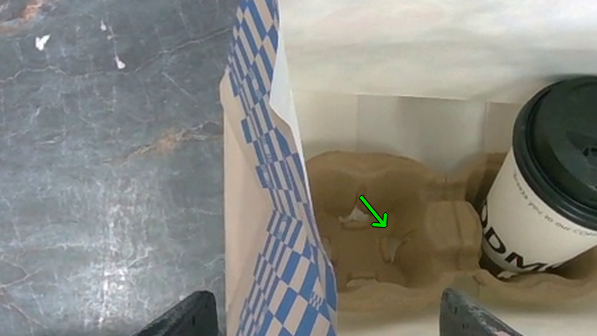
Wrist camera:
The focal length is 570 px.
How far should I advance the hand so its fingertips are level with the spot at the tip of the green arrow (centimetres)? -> About 17.6 cm.
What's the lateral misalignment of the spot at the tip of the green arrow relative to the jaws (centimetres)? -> Right by 3.8 cm.
